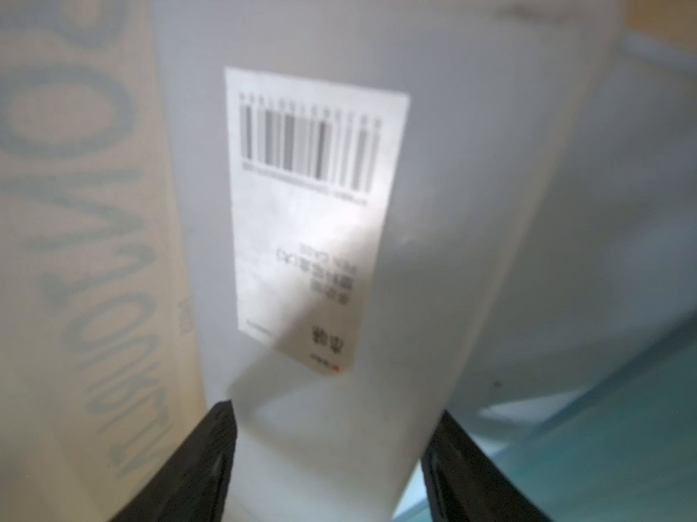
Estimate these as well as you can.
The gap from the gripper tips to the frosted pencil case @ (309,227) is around 64 mm.
